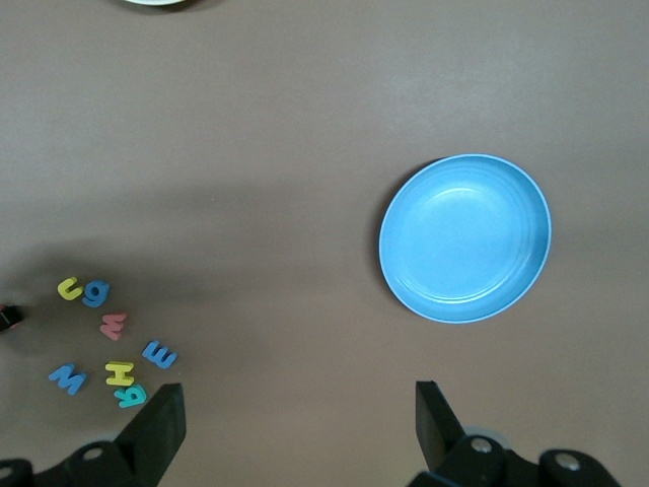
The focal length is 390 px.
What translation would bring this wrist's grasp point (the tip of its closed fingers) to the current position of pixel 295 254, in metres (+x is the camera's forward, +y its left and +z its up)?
(0.304, 0.026, 0.049)

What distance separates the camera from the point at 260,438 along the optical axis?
533 mm

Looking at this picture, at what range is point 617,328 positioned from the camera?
0.503 meters

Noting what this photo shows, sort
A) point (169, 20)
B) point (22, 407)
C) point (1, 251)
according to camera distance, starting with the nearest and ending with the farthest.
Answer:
point (169, 20)
point (1, 251)
point (22, 407)

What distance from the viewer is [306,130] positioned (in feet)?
1.419

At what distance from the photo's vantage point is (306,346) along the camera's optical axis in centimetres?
49.9

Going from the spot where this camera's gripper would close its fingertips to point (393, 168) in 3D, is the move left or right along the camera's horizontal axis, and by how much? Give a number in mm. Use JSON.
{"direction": "right", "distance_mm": 87}

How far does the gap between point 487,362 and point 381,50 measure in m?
0.403

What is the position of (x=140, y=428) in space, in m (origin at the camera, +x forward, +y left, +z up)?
(0.115, 0.055, -0.054)

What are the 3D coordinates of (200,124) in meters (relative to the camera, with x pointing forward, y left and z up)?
(0.428, 0.139, 0.132)

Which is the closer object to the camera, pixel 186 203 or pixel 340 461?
pixel 186 203

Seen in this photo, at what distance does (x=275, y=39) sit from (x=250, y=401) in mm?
439

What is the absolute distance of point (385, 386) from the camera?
0.516 metres

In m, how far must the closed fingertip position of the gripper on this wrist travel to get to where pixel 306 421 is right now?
0.405

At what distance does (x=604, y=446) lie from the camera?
54.9 centimetres

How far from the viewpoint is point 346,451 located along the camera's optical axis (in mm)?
541

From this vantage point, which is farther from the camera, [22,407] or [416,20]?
[22,407]

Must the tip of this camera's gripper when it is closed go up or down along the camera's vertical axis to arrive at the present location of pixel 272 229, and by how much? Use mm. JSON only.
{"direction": "up", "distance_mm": 78}

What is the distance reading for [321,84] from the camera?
42.1 centimetres

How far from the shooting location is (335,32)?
0.408m

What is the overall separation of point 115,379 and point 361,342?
0.317 meters

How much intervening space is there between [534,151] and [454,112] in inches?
4.13

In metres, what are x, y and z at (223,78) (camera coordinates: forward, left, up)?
(0.417, 0.110, 0.178)

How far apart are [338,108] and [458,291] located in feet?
0.849

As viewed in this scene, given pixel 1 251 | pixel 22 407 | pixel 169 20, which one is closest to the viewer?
pixel 169 20

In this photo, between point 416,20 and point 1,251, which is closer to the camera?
point 416,20

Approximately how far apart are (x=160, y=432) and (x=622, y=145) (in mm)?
533
